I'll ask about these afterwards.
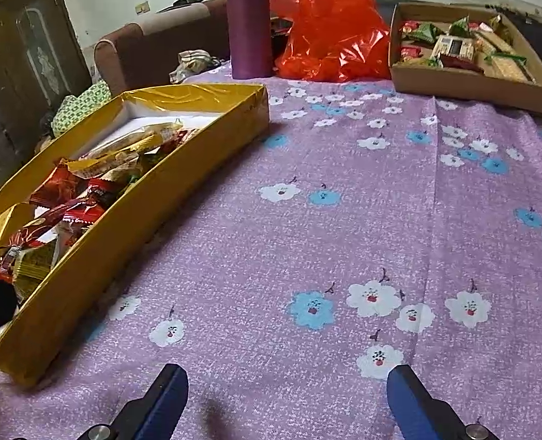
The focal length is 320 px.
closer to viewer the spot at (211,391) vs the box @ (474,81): the spot at (211,391)
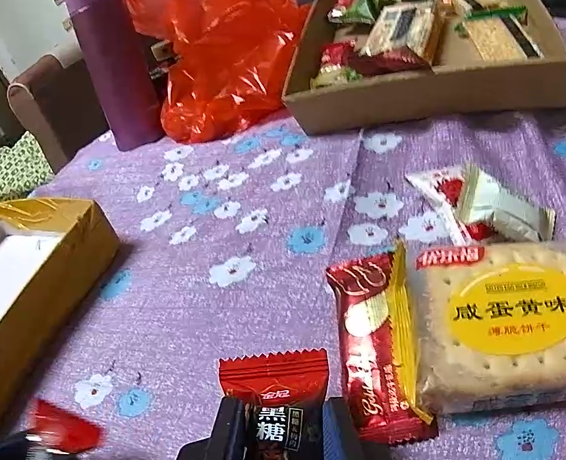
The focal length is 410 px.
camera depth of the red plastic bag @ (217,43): 34.4 cm
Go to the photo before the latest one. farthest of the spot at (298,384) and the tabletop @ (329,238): the tabletop @ (329,238)
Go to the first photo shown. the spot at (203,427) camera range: 11.1 cm
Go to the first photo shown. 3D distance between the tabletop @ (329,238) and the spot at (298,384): 8.8 cm
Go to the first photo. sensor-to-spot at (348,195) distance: 21.1 cm
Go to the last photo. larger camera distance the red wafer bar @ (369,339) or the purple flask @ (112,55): the purple flask
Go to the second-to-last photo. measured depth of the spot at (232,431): 10.8 cm
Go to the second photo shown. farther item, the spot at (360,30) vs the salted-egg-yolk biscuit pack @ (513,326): the spot at (360,30)
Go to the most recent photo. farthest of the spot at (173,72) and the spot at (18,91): the spot at (18,91)
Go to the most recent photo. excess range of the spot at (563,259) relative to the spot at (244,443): 3.2 cm
